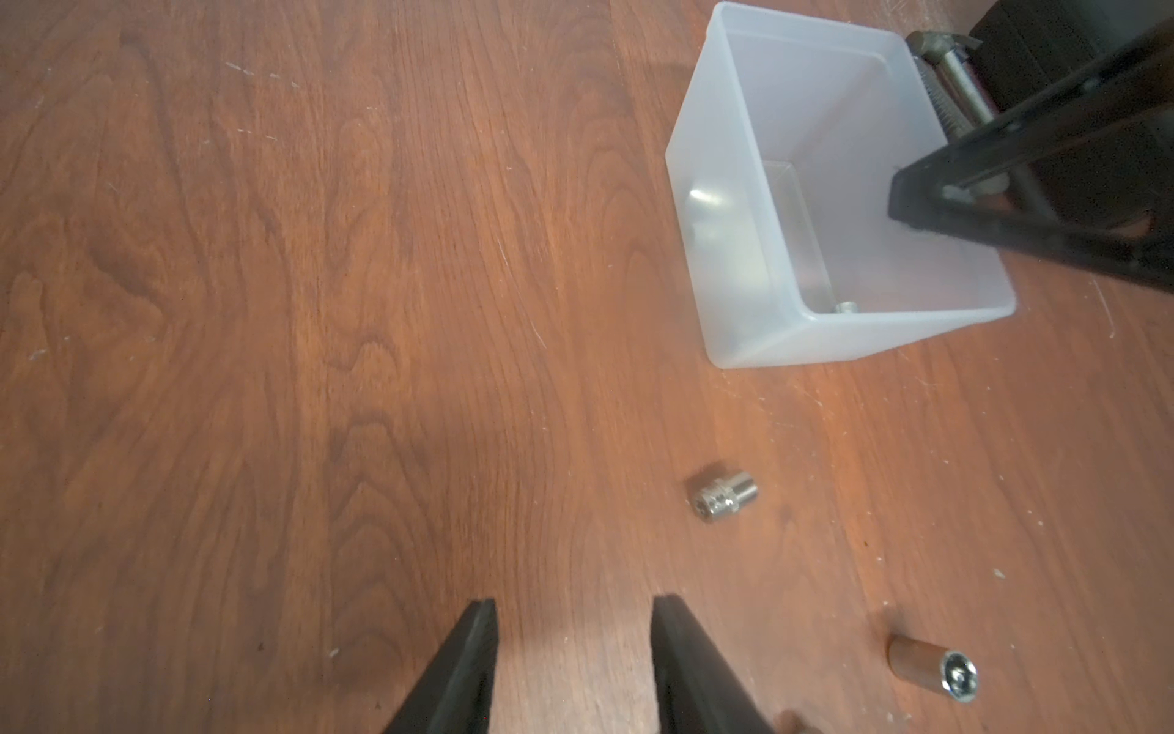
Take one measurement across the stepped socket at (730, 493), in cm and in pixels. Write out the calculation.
True size ≈ 2.9 cm
Edges: (693, 507), (756, 485)
Size in the image = √((756 − 693)² + (507 − 485)²) = 67 px
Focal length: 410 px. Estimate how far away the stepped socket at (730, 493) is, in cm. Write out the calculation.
Distance from the camera = focal length × true size ÷ size in the image = 410 × 2.9 ÷ 67 = 17.7 cm
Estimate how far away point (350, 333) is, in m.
0.178
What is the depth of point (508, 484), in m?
0.175
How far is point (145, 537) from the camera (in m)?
0.143
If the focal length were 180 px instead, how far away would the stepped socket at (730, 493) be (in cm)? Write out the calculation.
Distance from the camera = focal length × true size ÷ size in the image = 180 × 2.9 ÷ 67 = 7.8 cm
